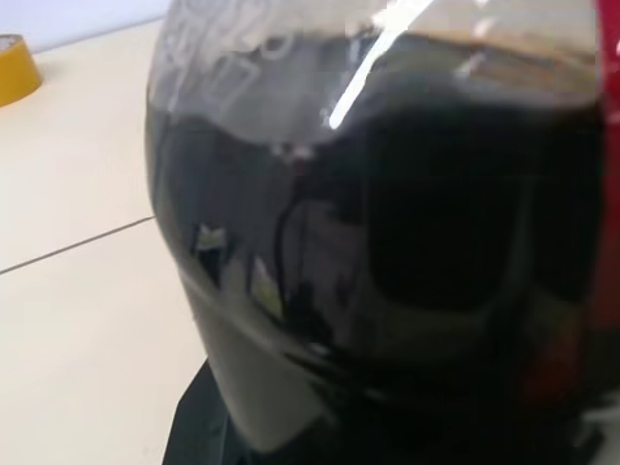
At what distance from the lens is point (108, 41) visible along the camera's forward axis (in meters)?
0.488

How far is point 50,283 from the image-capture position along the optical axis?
21.6 cm

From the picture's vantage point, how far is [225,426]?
6.8 centimetres

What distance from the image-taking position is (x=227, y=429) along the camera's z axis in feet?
0.223

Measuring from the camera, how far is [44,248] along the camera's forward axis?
237mm

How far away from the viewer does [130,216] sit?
245mm

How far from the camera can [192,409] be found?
0.242 ft

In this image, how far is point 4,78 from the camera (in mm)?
391
